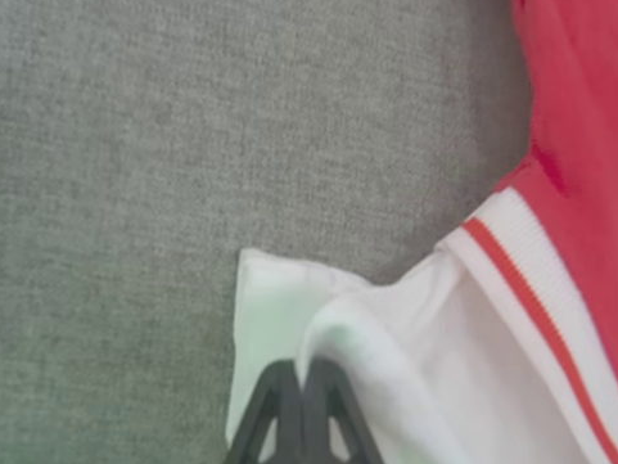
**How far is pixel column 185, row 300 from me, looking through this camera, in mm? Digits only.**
118

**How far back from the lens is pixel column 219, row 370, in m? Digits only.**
0.118

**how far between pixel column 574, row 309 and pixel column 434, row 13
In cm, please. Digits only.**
7.9

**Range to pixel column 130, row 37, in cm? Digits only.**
12.8

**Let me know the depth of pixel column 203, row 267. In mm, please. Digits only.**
121

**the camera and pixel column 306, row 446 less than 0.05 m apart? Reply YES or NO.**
NO.

